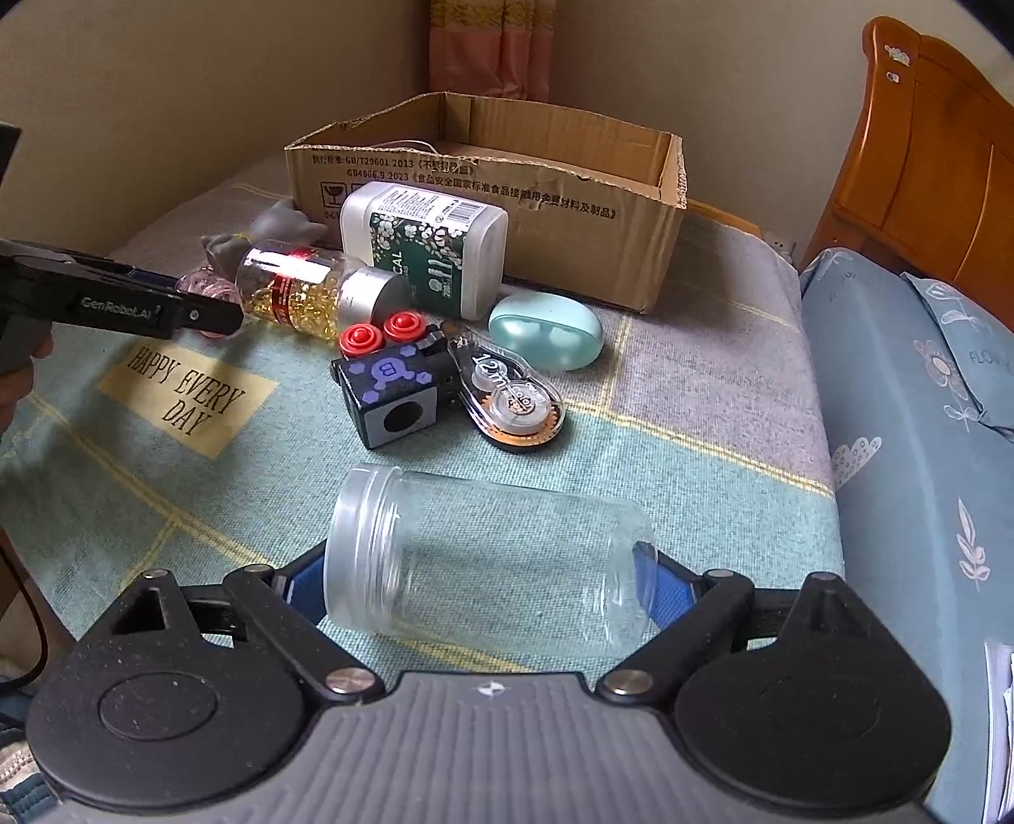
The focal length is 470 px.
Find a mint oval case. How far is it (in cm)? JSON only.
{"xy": [545, 330], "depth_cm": 23.0}
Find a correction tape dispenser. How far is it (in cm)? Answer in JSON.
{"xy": [513, 396], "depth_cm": 21.0}
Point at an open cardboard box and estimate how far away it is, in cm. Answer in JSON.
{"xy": [507, 189], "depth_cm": 23.9}
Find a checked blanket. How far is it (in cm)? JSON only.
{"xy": [190, 494], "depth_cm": 17.5}
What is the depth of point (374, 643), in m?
0.139
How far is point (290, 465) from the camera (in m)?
0.190
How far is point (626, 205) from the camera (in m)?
0.224
